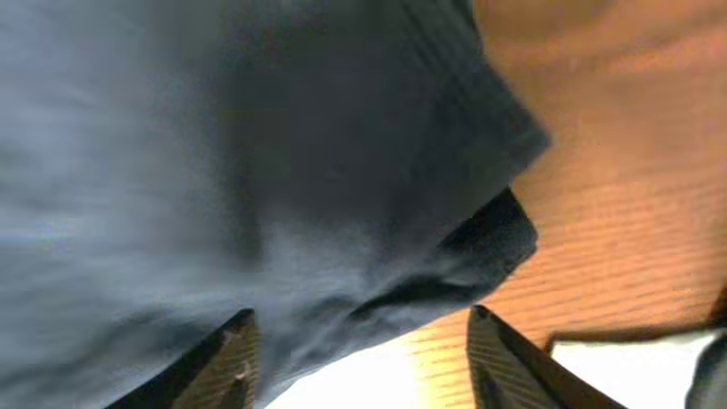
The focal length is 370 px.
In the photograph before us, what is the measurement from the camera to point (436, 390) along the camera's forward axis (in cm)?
15.0

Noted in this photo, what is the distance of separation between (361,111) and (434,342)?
92mm

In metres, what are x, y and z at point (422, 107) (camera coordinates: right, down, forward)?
(0.021, -0.033, 0.125)

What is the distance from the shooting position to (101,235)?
0.125m

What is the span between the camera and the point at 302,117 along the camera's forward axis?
0.122m

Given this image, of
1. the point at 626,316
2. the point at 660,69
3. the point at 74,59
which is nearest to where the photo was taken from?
the point at 74,59

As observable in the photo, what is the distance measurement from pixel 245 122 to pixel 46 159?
0.064 metres

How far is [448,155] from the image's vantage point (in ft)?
0.427

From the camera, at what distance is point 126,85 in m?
0.113

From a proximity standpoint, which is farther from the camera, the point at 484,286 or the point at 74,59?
the point at 484,286

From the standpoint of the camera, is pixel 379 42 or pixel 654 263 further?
pixel 654 263

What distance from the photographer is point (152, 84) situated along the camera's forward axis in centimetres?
11.4

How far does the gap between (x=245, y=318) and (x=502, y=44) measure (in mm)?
116

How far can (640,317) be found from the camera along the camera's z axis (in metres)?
0.154

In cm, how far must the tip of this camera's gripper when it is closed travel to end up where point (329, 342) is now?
4.8

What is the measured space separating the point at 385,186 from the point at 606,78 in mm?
87

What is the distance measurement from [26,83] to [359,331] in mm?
133

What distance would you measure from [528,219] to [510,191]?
0.54 inches

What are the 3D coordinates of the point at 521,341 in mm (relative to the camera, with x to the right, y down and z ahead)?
(34, 29, 76)

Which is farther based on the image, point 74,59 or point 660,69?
point 660,69

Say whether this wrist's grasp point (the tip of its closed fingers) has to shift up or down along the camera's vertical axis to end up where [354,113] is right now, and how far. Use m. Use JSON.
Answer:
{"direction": "up", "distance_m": 0.065}

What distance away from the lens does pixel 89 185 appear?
12.0 cm

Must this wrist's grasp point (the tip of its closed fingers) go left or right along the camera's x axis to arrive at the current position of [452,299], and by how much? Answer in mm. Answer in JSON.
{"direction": "right", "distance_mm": 35}

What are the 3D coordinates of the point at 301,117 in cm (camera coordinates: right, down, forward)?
(-1.9, -2.8, 12.2)

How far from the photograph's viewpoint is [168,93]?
0.116 meters

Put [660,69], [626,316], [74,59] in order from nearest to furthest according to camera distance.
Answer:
[74,59] < [660,69] < [626,316]

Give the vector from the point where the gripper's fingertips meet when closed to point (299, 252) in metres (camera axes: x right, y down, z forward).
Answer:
(-0.022, -0.017, 0.037)
